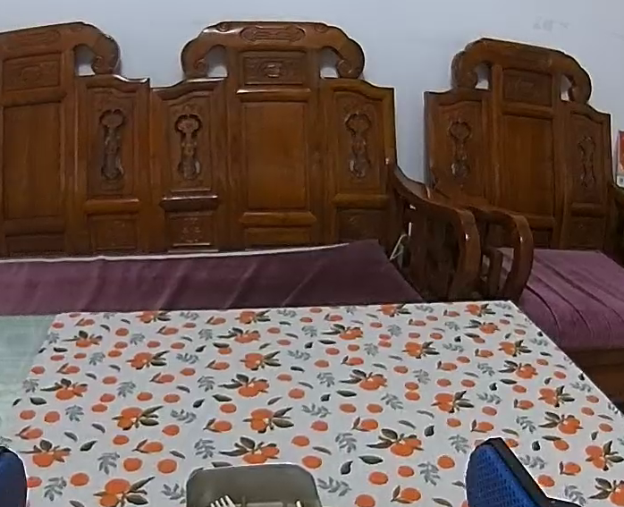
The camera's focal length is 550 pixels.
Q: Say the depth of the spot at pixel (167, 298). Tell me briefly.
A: The range from the camera to the spot at pixel (167, 298) is 4.1 feet.
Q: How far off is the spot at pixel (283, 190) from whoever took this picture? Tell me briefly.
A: Along the camera's viewing axis, the spot at pixel (283, 190) is 5.2 feet out.
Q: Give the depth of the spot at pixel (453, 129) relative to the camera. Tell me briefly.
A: The spot at pixel (453, 129) lies at roughly 5.4 feet from the camera.
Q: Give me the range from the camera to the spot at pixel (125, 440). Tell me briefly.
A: The estimated depth of the spot at pixel (125, 440) from the camera is 2.0 feet.
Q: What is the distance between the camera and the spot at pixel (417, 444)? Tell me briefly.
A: The estimated depth of the spot at pixel (417, 444) from the camera is 2.1 feet.
